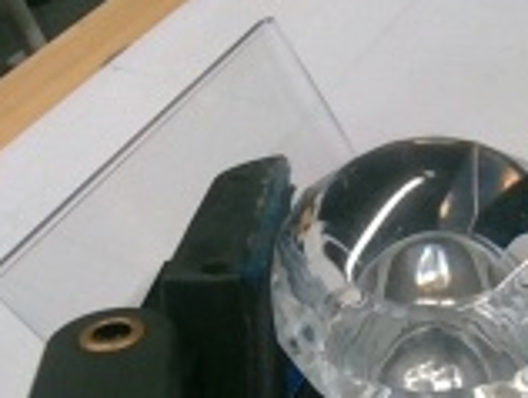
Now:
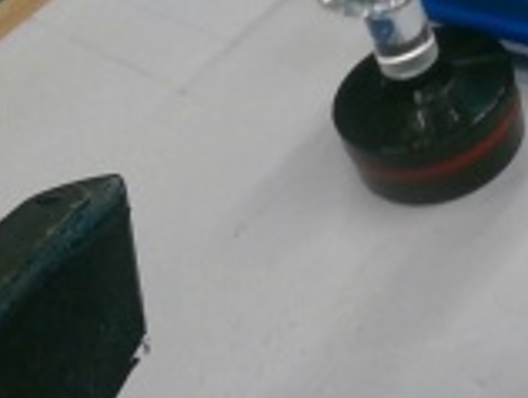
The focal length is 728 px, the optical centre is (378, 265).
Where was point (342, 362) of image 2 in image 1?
out of view
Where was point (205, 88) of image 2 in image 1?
out of view
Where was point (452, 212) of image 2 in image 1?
out of view
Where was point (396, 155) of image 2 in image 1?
out of view
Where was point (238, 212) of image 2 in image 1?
out of view
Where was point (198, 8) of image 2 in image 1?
out of view
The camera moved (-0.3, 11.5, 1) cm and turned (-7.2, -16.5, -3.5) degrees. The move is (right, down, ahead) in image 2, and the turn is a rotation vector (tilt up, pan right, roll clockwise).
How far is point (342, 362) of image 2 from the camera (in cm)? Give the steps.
Match in image 1: out of view, so can't triangulate
Depth ≈ 18.5 cm
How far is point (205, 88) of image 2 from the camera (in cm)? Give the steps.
Match in image 1: out of view, so can't triangulate
Depth ≈ 28.1 cm
